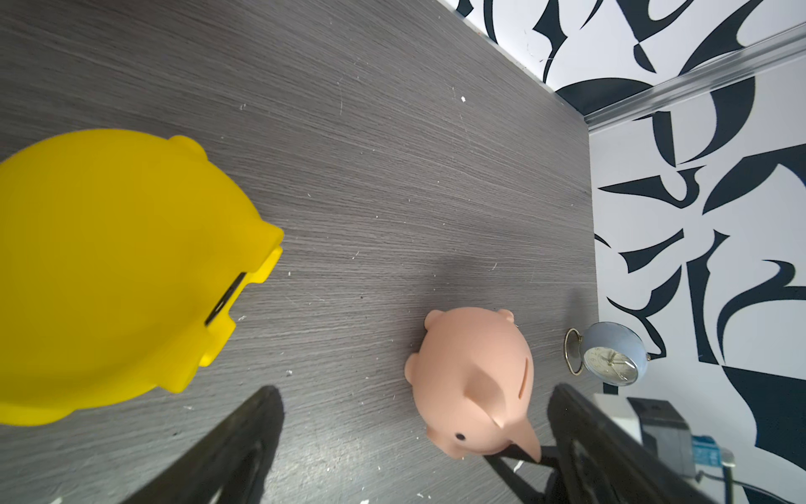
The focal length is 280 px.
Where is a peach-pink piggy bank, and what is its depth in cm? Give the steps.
Position in the image: (471, 370)
Endpoints: (413, 391), (532, 381)
Span in the image = √((532 − 413)² + (391 − 381)²) = 119 px
Physical span ≈ 9.9 cm
Distance = focal length × physical span ÷ span in the image = 280 × 9.9 ÷ 119 = 23.3 cm
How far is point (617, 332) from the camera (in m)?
0.437
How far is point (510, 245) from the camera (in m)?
0.414
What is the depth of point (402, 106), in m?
0.315
